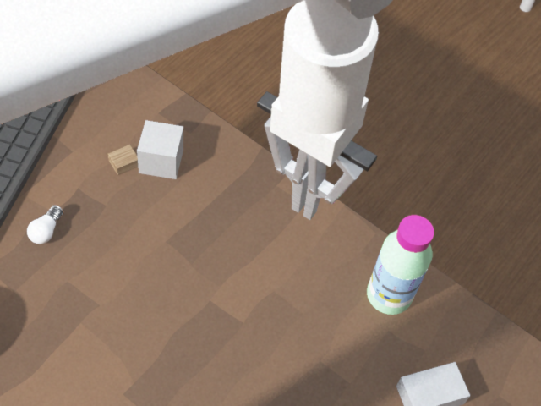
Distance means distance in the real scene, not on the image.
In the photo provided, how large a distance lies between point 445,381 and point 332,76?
0.382m

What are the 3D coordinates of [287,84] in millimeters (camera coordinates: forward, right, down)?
(549, 11, -73)

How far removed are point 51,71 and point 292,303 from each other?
546mm

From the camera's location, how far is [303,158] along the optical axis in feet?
2.108

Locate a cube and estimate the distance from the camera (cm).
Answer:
(161, 150), 88.7 cm

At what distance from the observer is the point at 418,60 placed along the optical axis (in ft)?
6.900

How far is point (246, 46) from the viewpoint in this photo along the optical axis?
208.4 centimetres

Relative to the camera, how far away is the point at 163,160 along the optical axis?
891mm

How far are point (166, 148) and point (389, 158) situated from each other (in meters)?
1.114

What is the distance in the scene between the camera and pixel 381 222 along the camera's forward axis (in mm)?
1850

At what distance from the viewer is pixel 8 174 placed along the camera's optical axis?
0.884m

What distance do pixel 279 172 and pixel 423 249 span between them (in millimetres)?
163

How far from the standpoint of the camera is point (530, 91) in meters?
2.077

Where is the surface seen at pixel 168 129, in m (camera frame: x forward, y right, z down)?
(0.901, -0.103, -0.074)

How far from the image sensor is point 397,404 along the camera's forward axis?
31.63 inches

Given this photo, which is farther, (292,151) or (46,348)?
(292,151)

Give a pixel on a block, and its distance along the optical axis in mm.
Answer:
(123, 159), 908 mm

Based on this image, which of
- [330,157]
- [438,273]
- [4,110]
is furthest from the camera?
[438,273]

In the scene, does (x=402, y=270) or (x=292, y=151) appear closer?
(x=402, y=270)
